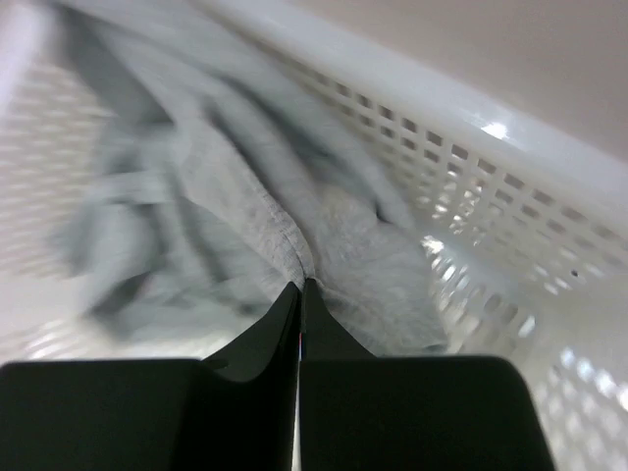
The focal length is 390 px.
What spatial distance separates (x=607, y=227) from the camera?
0.395 ft

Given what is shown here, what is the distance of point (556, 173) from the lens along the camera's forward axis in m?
0.123

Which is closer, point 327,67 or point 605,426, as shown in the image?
point 327,67

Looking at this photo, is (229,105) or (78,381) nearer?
(78,381)

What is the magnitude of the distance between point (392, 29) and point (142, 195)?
0.182 metres

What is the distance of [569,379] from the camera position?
20.1 cm

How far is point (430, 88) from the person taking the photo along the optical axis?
0.453 feet

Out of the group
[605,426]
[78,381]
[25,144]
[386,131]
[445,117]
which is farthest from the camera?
[25,144]

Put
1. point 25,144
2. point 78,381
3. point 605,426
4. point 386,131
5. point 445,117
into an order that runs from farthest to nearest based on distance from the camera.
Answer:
point 25,144, point 605,426, point 386,131, point 445,117, point 78,381

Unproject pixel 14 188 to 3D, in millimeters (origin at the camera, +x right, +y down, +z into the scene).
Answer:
(-179, -30, 227)

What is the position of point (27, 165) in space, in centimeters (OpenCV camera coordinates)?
(-16.9, -4.3, 22.4)

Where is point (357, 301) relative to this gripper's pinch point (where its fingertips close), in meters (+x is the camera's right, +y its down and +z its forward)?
(0.022, 0.006, 0.010)

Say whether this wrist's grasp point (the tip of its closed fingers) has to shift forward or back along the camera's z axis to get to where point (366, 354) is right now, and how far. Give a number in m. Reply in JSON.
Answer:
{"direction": "back", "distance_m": 0.072}

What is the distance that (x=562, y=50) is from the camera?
212mm

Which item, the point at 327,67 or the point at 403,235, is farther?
the point at 403,235

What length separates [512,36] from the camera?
0.220 metres

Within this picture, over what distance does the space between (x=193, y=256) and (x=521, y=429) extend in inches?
7.89

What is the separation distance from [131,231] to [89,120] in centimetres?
7.0

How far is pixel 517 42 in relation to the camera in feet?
0.719

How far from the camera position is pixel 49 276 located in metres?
0.259

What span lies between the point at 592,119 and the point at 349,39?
0.146 metres

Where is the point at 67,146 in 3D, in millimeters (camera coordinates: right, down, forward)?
(-148, -55, 228)

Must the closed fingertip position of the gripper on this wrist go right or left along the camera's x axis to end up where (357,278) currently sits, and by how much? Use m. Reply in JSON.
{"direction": "right", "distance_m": 0.023}

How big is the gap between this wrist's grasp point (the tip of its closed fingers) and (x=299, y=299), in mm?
26

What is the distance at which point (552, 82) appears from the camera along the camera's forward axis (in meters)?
0.212

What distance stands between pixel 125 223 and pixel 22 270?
0.091m

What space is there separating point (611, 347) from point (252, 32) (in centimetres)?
23.4
